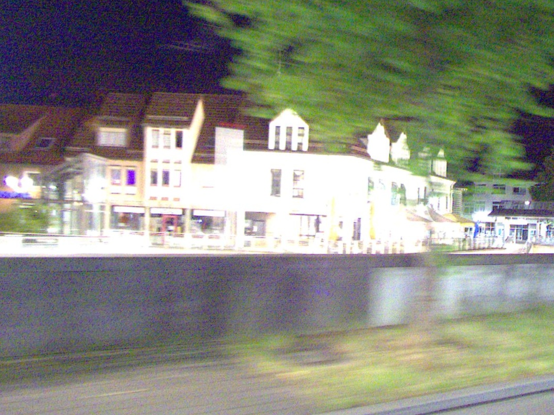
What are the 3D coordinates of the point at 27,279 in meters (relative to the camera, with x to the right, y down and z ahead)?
(-2.47, 0.71, 5.55)

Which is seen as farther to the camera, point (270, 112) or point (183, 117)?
point (183, 117)

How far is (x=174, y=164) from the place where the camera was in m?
40.4

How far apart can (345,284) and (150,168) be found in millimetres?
35861

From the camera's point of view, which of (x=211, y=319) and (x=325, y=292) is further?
(x=325, y=292)

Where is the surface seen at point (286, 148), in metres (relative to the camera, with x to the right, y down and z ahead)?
(0.83, -4.22, 38.79)

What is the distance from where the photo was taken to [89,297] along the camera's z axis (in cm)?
575

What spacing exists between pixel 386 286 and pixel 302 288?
1471mm

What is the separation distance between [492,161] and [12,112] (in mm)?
47292

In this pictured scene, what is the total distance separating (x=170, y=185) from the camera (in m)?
40.5

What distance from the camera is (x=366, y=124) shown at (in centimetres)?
695

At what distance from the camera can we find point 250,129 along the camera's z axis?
40.7 metres

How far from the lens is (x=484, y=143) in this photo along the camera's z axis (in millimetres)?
5802

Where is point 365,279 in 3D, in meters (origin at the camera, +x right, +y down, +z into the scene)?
(1.26, 0.98, 7.14)

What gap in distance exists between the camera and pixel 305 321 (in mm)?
6699

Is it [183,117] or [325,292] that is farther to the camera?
[183,117]

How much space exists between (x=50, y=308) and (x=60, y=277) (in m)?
0.31

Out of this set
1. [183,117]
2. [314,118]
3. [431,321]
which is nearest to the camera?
[431,321]

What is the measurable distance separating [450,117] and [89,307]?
4.64 metres

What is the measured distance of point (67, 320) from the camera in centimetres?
568

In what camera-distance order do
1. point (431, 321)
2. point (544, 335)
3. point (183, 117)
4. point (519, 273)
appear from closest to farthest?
point (431, 321)
point (544, 335)
point (519, 273)
point (183, 117)

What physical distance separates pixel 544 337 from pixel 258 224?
121ft

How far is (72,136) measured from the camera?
42.9 metres
